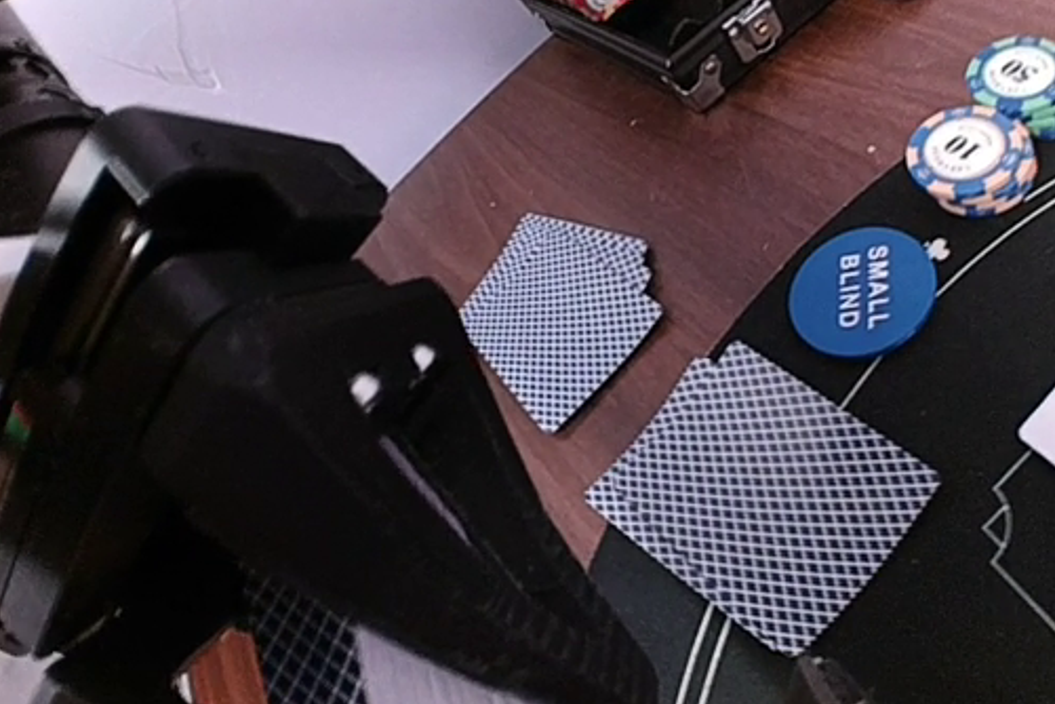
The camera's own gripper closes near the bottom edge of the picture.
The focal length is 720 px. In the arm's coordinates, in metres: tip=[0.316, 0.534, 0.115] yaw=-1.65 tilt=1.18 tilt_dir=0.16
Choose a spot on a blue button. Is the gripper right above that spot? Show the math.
Blue button: pixel (864, 294)
Spot straight below the gripper: (622, 701)
Error right in the picture ≈ 0.040 m
Error up in the picture ≈ 0.127 m
Picture right, in the arm's axes = (cos(yaw), sin(yaw)) = (cos(-1.65), sin(-1.65)) = (-0.079, -0.997)
Picture up, in the arm's axes = (-sin(yaw), cos(yaw)) = (0.997, -0.079)
Move = error right × picture right + error up × picture up = 0.040 × (-0.079, -0.997) + 0.127 × (0.997, -0.079) = (0.123, -0.050) m
Goal = tip + move = (0.316, 0.534) + (0.123, -0.050) = (0.439, 0.484) m
Distance to move = √(0.123² + (-0.050)²) = 0.133 m
Lined up (within 0.02 m)? 0.133 ≥ 0.02, so no
